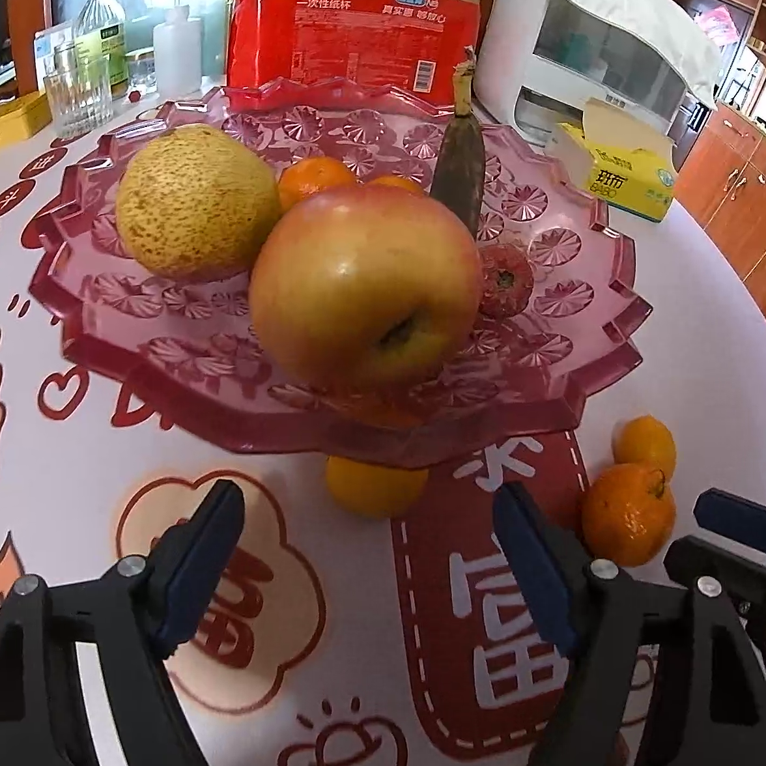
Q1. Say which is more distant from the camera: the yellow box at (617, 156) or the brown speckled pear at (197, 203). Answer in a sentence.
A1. Between the yellow box at (617, 156) and the brown speckled pear at (197, 203), the object deeper in the scene is the yellow box.

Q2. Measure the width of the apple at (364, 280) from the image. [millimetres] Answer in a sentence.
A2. Edge to edge, the apple at (364, 280) spans 60mm.

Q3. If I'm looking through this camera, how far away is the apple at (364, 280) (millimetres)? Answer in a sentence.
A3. The depth of the apple at (364, 280) is 86mm.

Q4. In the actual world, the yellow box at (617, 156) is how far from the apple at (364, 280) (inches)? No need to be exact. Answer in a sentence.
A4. Between the yellow box at (617, 156) and the apple at (364, 280), the distance is 16in.

